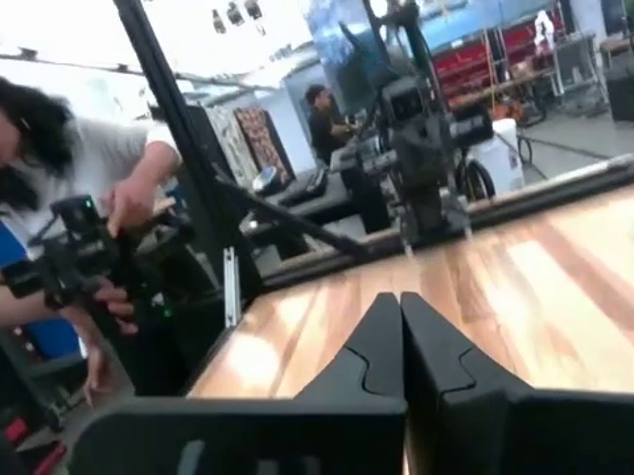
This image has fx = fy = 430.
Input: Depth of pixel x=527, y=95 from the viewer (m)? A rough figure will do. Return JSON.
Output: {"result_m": 5.0}
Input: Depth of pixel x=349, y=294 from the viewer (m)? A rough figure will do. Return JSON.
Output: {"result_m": 0.7}
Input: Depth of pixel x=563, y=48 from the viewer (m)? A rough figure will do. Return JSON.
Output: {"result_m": 4.8}
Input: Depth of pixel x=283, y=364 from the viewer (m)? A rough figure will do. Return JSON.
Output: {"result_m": 0.5}
